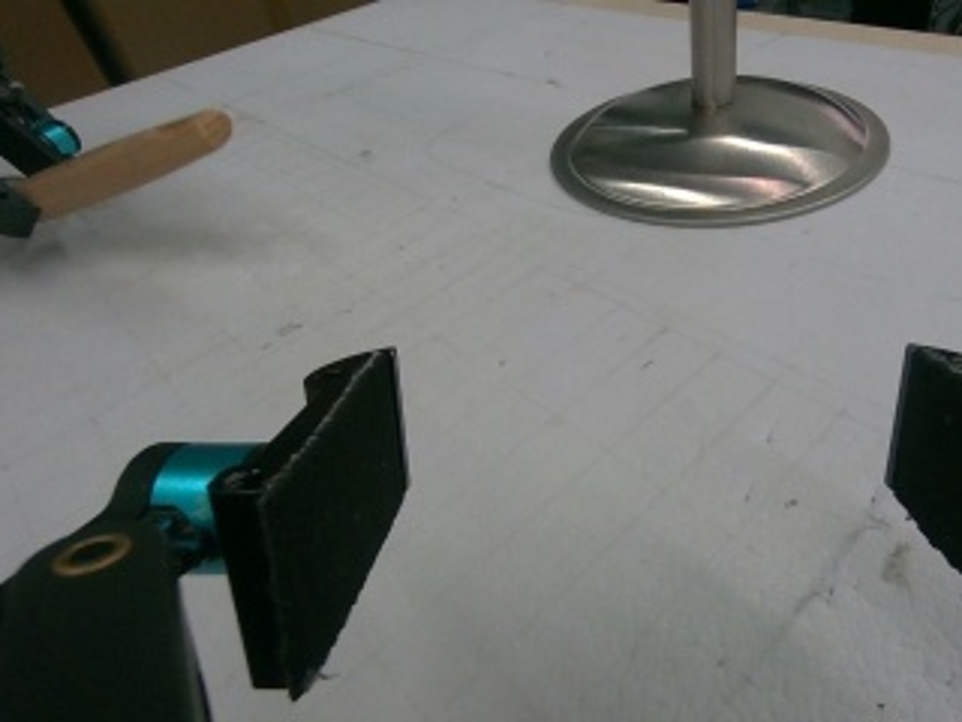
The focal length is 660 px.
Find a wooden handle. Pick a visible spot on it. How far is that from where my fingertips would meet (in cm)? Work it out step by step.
Where the fingertips would meet: at (631, 398), depth ≈ 11.2 cm
Wooden handle: at (148, 154), depth ≈ 24.6 cm
Ahead = object depth − fingertip depth = 24.6 − 11.2 = 13.4 cm
Right of the fingertips ≈ -17.2 cm
Down from the fingertips ≈ -8.4 cm
Straight-line distance = √(ahead² + right² + down²) = √(13.4² + (-17.2)² + (-8.4)²) = 23.4 cm
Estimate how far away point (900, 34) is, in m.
0.37
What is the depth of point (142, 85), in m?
0.49
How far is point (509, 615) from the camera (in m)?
0.14
